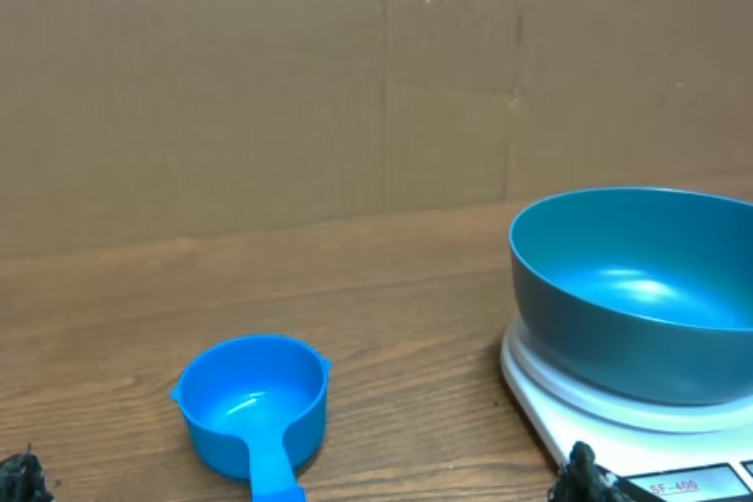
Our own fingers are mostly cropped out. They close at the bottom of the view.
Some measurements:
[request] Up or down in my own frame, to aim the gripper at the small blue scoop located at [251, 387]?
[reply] Down.
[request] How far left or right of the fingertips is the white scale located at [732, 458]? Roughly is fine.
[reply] Right by 0.21m.
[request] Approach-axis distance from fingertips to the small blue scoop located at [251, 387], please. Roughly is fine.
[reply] 0.22m.
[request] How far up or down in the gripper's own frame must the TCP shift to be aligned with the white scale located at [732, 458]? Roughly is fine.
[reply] Down by 0.12m.
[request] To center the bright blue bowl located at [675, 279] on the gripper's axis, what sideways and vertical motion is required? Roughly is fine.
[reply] Right by 0.25m, then down by 0.08m.
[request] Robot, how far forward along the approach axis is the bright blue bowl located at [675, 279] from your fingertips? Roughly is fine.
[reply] 0.26m.
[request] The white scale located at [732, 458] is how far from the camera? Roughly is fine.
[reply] 0.26m.
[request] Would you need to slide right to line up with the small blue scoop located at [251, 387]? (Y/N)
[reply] N.
